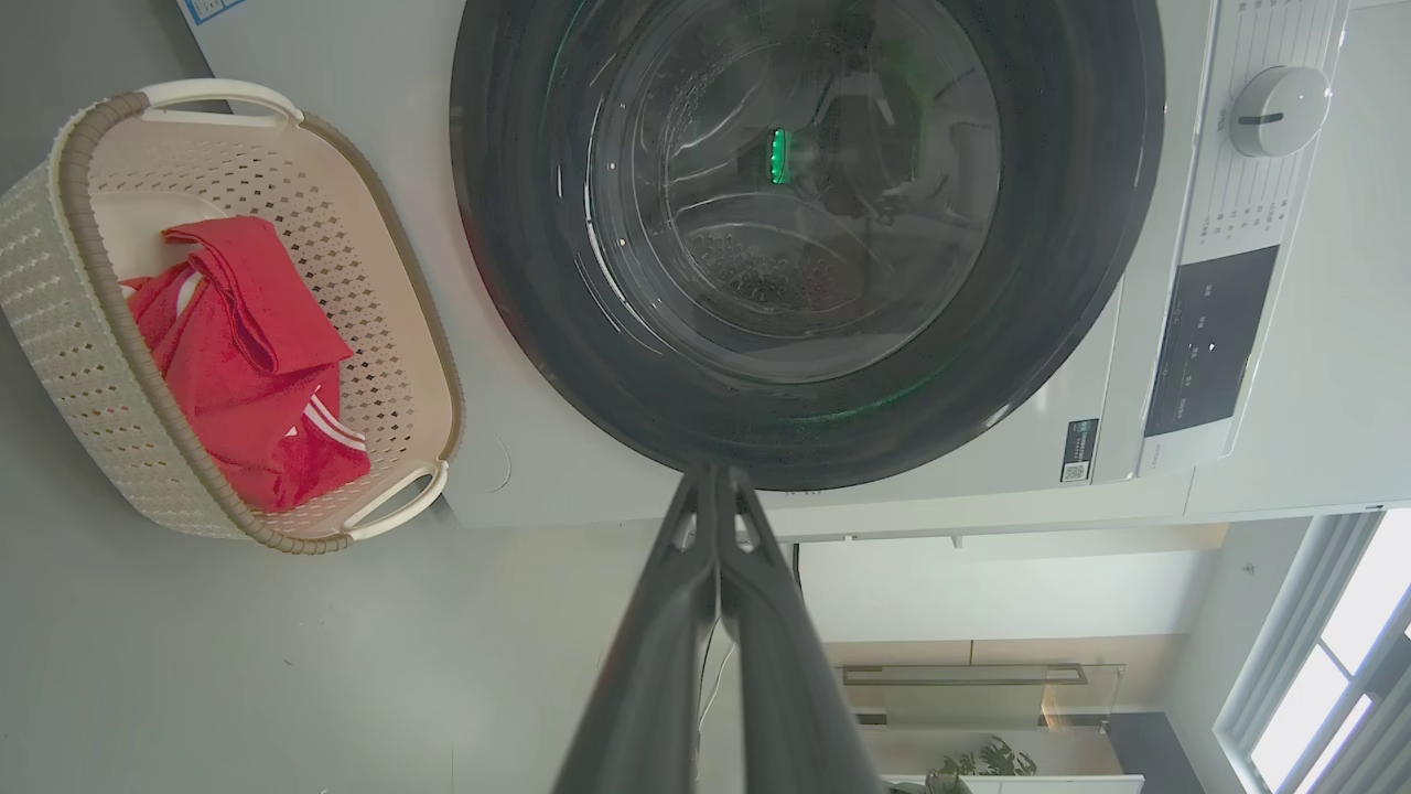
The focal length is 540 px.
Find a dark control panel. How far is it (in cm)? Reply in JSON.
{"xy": [1207, 342], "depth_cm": 42.6}
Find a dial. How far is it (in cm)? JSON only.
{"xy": [1278, 96], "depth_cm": 32.5}
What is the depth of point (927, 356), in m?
0.426
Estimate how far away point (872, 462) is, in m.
0.434
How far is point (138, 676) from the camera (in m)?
0.353
